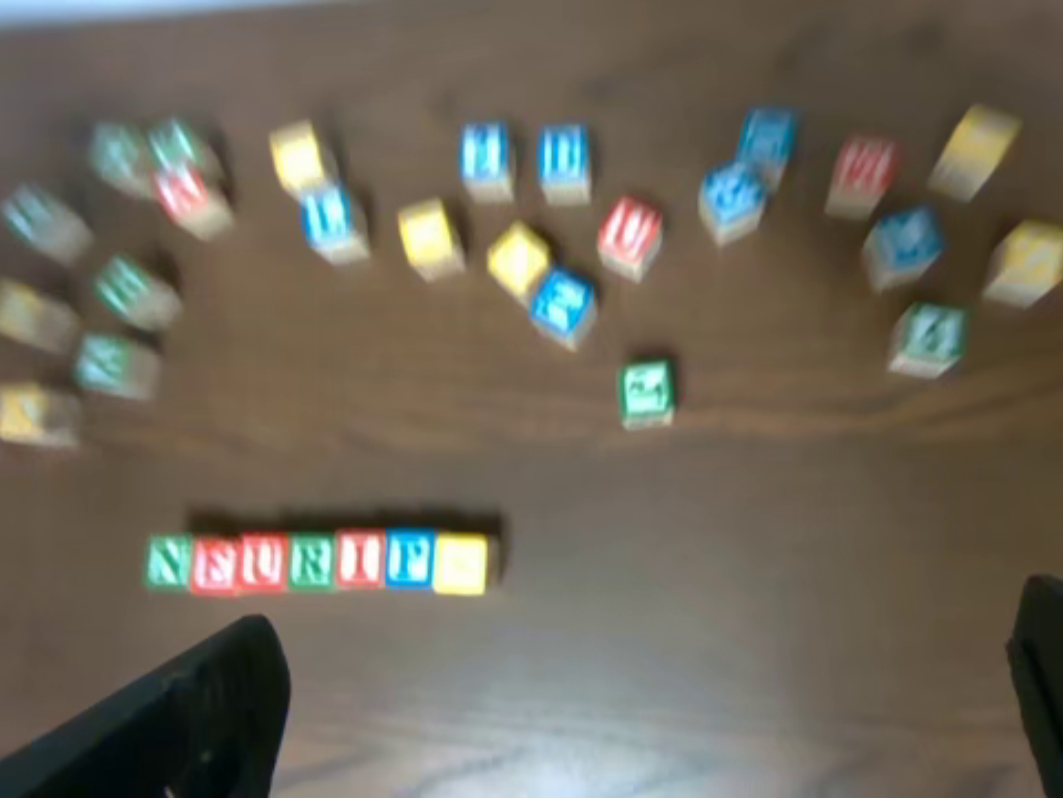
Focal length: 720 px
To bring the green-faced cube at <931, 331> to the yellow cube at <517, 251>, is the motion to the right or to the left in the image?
Left.
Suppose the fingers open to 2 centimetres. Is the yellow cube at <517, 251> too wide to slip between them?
Yep.
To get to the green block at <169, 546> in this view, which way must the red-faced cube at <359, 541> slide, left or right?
Left.
